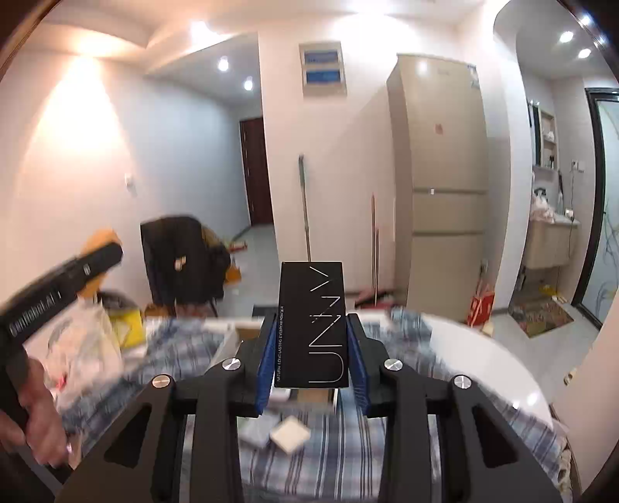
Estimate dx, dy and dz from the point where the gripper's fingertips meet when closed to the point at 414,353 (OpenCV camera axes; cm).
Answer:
(19.9, 14.4, 26.5)

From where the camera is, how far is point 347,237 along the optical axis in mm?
1815

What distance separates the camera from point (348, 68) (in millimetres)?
1336

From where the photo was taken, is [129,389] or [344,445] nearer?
[344,445]

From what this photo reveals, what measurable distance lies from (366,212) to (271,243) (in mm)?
2118

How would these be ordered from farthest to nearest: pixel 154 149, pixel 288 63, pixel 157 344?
pixel 154 149 > pixel 288 63 > pixel 157 344

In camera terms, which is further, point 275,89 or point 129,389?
point 275,89

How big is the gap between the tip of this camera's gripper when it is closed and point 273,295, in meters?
2.080

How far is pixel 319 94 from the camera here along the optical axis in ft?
4.756

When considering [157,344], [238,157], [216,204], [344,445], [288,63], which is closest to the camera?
[344,445]

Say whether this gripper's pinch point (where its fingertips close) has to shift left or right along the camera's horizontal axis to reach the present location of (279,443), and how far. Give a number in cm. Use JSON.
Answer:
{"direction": "left", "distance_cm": 4.3}

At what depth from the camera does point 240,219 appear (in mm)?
4169

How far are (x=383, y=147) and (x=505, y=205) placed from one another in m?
0.985

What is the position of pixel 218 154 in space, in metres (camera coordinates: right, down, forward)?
(-1.417, -1.631, 3.284)

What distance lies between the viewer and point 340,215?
176.3 centimetres

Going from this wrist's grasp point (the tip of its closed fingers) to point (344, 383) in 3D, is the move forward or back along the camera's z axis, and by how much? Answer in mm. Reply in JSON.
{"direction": "back", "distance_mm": 31}

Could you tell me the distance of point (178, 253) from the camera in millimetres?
1471

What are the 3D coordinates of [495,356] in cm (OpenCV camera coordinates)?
(41.5, 21.8, 37.4)

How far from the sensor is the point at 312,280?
12.6 cm

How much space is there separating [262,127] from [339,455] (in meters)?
4.684

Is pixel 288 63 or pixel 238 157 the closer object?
pixel 288 63

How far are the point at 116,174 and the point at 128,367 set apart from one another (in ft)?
6.048

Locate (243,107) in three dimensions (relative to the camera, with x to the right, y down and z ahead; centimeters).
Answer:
(-125.7, -290.5, 379.1)

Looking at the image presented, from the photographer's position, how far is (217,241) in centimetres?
159.5

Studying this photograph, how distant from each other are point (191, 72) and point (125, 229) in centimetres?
194.3

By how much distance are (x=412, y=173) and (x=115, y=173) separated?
7.302 ft

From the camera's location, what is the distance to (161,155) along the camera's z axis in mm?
2022
